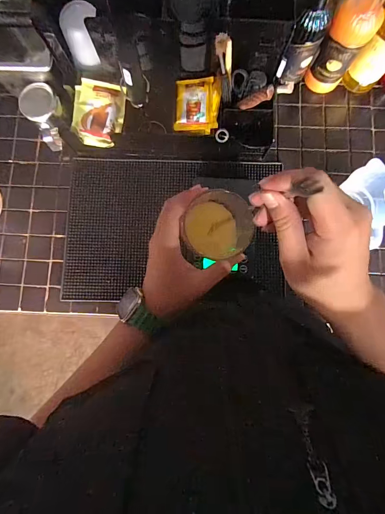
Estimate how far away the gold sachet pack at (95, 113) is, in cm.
60.3
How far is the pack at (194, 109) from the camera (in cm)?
56.5
